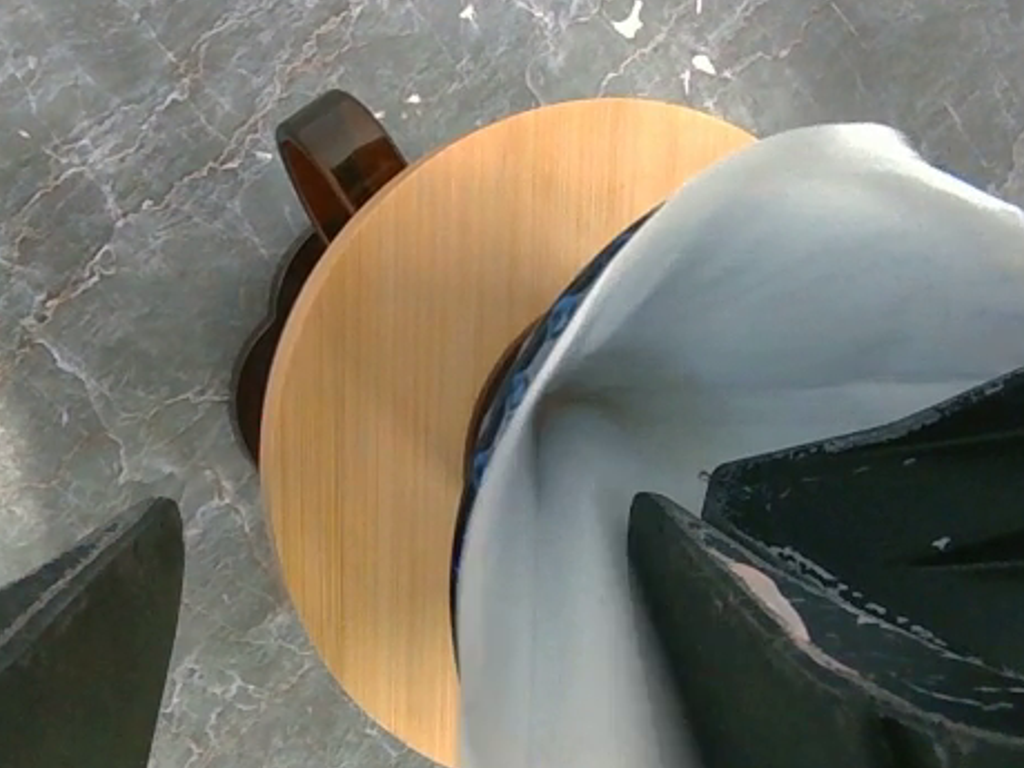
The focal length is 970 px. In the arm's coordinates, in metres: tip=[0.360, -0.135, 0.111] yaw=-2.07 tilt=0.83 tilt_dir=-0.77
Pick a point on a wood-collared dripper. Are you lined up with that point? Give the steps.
Wood-collared dripper: at (390, 421)
Going straight down, the gripper lands at: (390, 510)
Gap right in the picture: about 0.000 m
Gap up in the picture: about 0.015 m
Picture right, in the arm's axes = (cos(yaw), sin(yaw)) = (cos(-2.07), sin(-2.07)) = (-0.479, -0.878)
Picture up, in the arm's axes = (-sin(yaw), cos(yaw)) = (0.878, -0.479)
Move = gap right * picture right + gap up * picture up = 0.000 * (-0.479, -0.878) + 0.015 * (0.878, -0.479) = (0.013, -0.007) m
Target = tip + move = (0.360, -0.135) + (0.013, -0.007) = (0.373, -0.142) m
Length of the move = sqrt(0.013^2 + (-0.007)^2) = 0.015 m
Lined up (within 0.02 m)? 0.015 < 0.02, so yes
